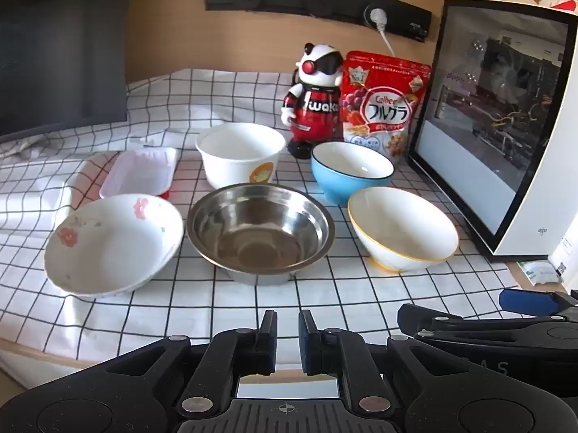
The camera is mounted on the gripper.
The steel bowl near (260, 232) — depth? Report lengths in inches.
Approximately 16.1 inches.
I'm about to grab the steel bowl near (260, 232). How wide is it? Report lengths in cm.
It measures about 16.4 centimetres.
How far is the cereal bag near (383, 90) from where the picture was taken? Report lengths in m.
I'd say 0.531 metres.
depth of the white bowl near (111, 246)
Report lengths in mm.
360 millimetres from the camera.
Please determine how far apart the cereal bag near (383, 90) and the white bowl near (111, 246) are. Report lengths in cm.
Straight line: 56.5 centimetres.
